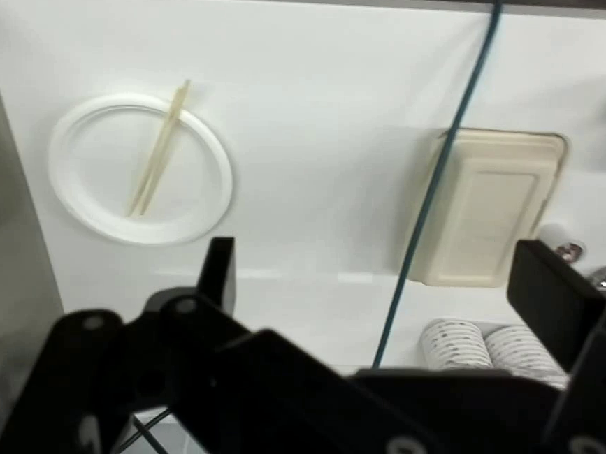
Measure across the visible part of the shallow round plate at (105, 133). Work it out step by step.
True size: about 22.5 cm
Edge pixels: (49, 169), (231, 169)
Apparent size = 231 - 49 = 182 px
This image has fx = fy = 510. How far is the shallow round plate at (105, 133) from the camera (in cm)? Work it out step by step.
Distance = focal length * true size / apparent size = 510 * 22.5 / 182 = 63.0 cm
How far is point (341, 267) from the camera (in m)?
0.743
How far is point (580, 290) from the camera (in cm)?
12.5
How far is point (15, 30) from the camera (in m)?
0.541
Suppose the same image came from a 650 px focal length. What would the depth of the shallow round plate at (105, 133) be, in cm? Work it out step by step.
Distance = focal length * true size / apparent size = 650 * 22.5 / 182 = 80.4 cm
